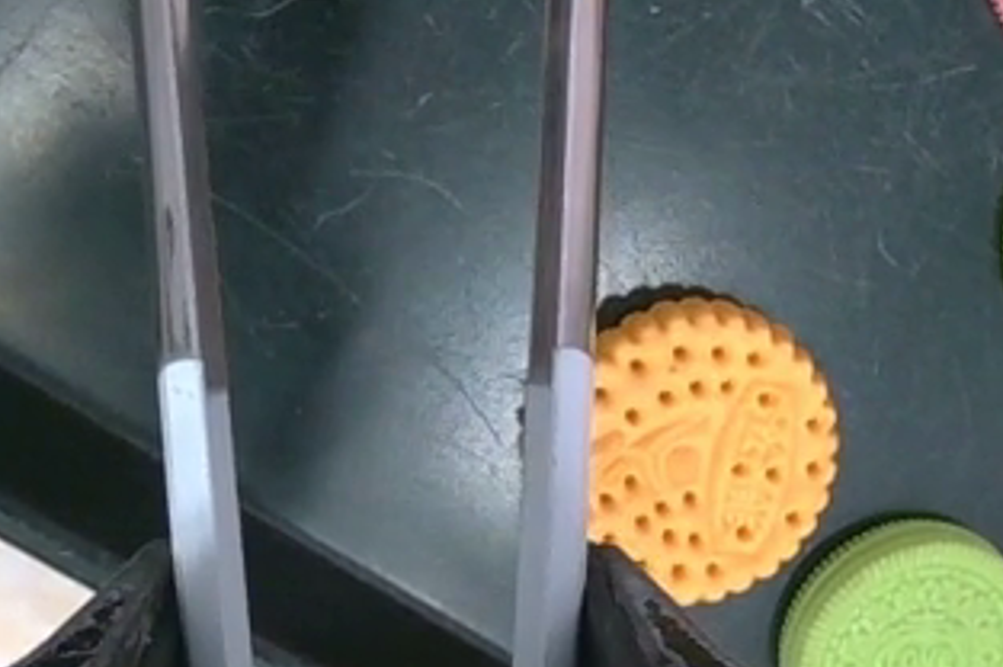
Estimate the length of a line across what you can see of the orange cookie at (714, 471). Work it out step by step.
Real span ≈ 4.8 cm
Endpoints: (714, 299), (714, 598)
Span in pixels = 598 - 299 = 299 px
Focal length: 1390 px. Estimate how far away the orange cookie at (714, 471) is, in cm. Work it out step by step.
Depth = focal length * real span / span in pixels = 1390 * 4.8 / 299 = 22.3 cm
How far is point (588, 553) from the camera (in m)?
0.134
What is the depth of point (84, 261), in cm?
20.4
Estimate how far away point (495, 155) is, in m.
0.209
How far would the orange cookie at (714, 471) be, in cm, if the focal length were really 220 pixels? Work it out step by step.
Depth = focal length * real span / span in pixels = 220 * 4.8 / 299 = 3.5 cm
